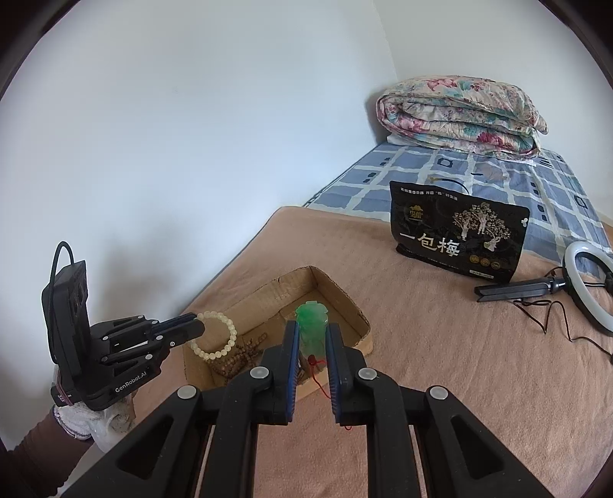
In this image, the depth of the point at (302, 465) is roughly 22 centimeters.
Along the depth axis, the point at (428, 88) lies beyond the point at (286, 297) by 22 centimeters.
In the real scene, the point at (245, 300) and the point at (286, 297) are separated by 7 centimeters, point to point.
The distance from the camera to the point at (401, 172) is 71 centimeters.
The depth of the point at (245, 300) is 37 centimeters.
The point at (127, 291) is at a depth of 38 centimeters.
